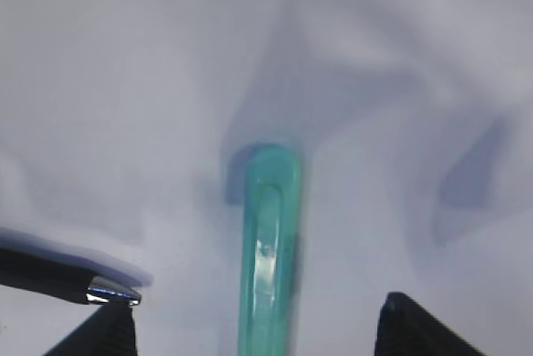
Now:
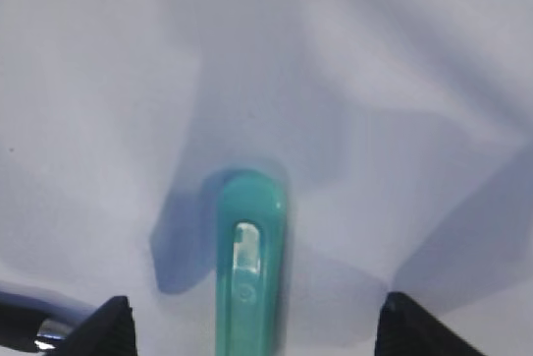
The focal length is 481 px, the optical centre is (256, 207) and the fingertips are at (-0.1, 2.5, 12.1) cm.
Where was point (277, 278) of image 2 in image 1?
[294, 235]
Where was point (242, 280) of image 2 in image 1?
[265, 240]
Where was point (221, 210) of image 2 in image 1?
[248, 180]
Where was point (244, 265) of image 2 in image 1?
[267, 227]
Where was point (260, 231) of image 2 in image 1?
[280, 195]
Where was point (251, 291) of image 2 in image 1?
[272, 250]
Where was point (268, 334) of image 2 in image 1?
[285, 286]
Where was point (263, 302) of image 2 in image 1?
[282, 257]
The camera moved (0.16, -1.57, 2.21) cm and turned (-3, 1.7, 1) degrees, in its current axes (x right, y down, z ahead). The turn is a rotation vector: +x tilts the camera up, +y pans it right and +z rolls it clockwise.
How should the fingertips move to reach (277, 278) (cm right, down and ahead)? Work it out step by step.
Match in image 1: (294, 235)
Lens distortion: small
Without the rotation = (294, 235) rotated by (3, -1.7, -1) degrees = (280, 209)
Shift in y = 209 - 278 = -69 px
Pixels from centre = 209 - 207 = 2 px
Depth = (focal length * move down - pixels from centre * move ahead) / shift = (481 * (-1.57) - 2 * 2.21) / (-69) = (-755.17 - 4.42) / (-69) = -759.59 / (-69) = 11.0 cm
Right of the camera = (x - centre x) * depth / focal length = (277 - 256) * 11.0 / 481 = 0.5 cm
Down from the camera = (y - centre y) * depth / focal length = (278 - 207) * 11.0 / 481 = 1.6 cm
From the fingertips = (right, down, depth) - fingertips = (0.5, 1.6, 11.0) - (-0.1, 2.5, 12.1) = (0.6, -0.9, -1.1) cm
Between the fingers? maybe
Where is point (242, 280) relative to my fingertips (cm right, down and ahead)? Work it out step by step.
Match in image 1: (265, 240)
Lens distortion: small
Without the rotation = (265, 240) rotated by (3, -1.7, -1) degrees = (251, 215)
Shift in y = 215 - 280 = -65 px
Pixels from centre = 215 - 207 = 8 px
Depth = (focal length * move down - pixels from centre * move ahead) / shift = (481 * (-1.57) - 8 * 2.21) / (-65) = (-755.17 - 17.68) / (-65) = -772.85 / (-65) = 11.9 cm
Right of the camera = (x - centre x) * depth / focal length = (242 - 256) * 11.9 / 481 = -0.3 cm
Down from the camera = (y - centre y) * depth / focal length = (280 - 207) * 11.9 / 481 = 1.8 cm
From the fingertips = (right, down, depth) - fingertips = (-0.3, 1.8, 11.9) - (-0.1, 2.5, 12.1) = (-0.2, -0.7, -0.2) cm
Between the fingers? yes
